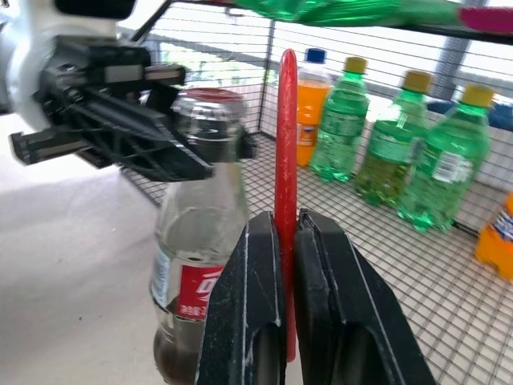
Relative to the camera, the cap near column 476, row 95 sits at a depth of 29.7 centimetres.
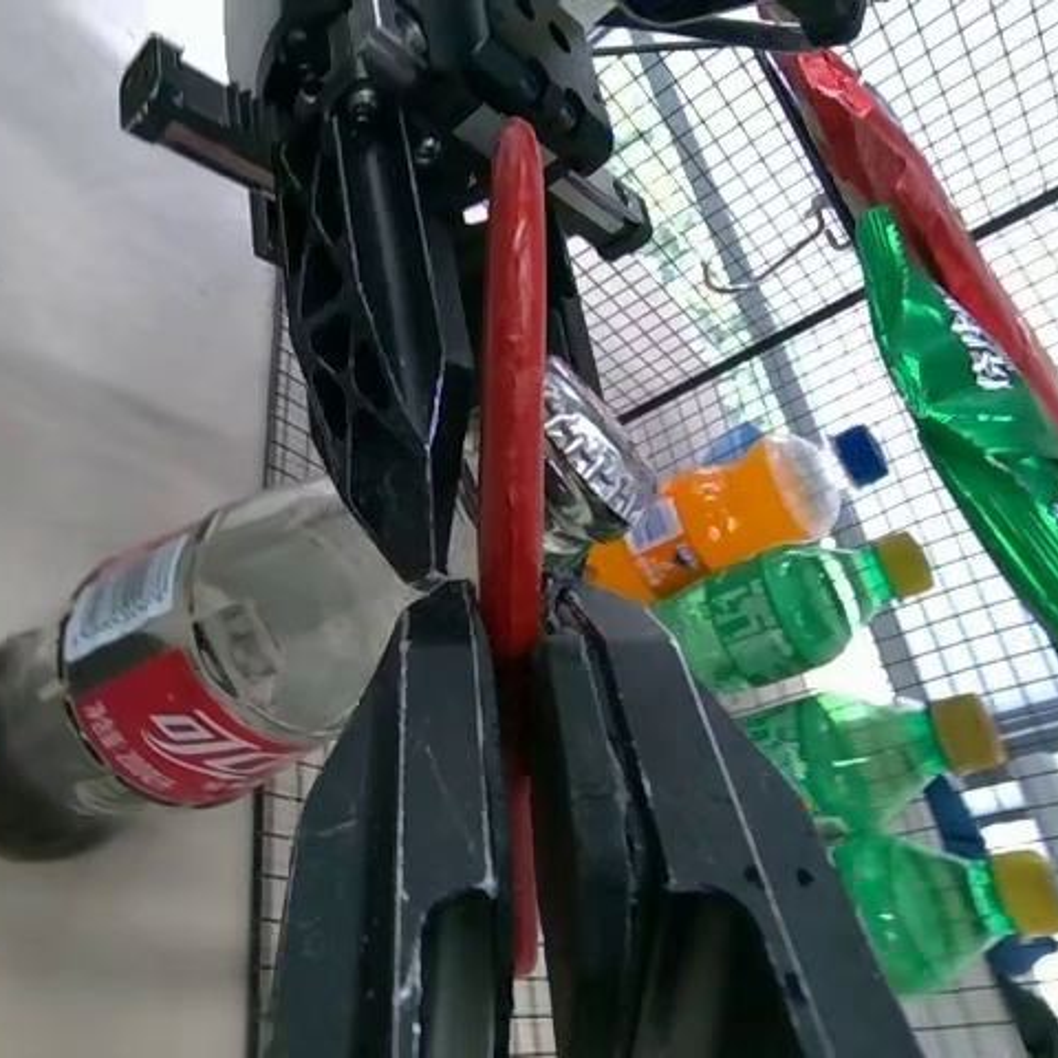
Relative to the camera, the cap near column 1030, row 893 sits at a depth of 30.3 centimetres.
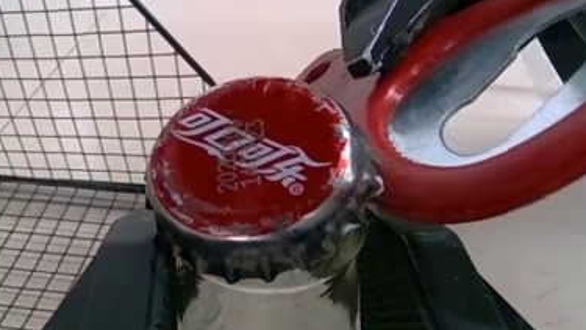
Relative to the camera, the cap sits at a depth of 7.2 centimetres.
